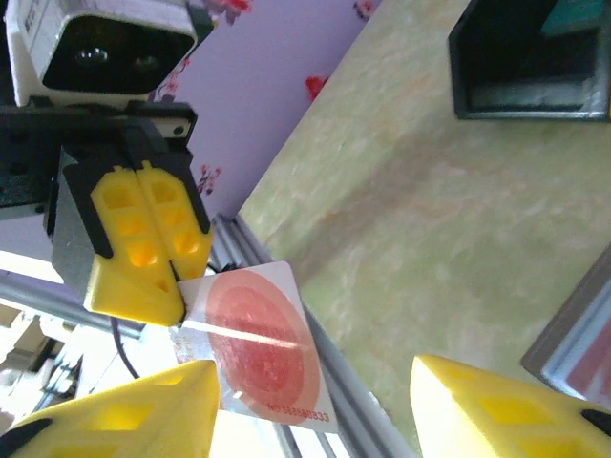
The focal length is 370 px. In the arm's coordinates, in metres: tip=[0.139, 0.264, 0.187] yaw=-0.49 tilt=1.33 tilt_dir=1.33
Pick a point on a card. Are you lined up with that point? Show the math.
Card: pixel (258, 343)
Going straight down, the gripper lands: below the picture
Offset right in the picture ≈ -0.029 m
Offset up in the picture ≈ 0.021 m
Picture right, in the arm's axes = (cos(yaw), sin(yaw)) = (cos(-0.49), sin(-0.49)) = (0.882, -0.471)
Picture up, in the arm's axes = (-sin(yaw), cos(yaw)) = (0.471, 0.882)
Move = offset right × picture right + offset up × picture up = -0.029 × (0.882, -0.471) + 0.021 × (0.471, 0.882) = (-0.016, 0.032) m
Goal = tip + move = (0.139, 0.264) + (-0.016, 0.032) = (0.123, 0.296) m
Length of the move = √((-0.016)² + 0.032²) = 0.036 m
Lined up (within 0.02 m)? 0.036 ≥ 0.02, so no
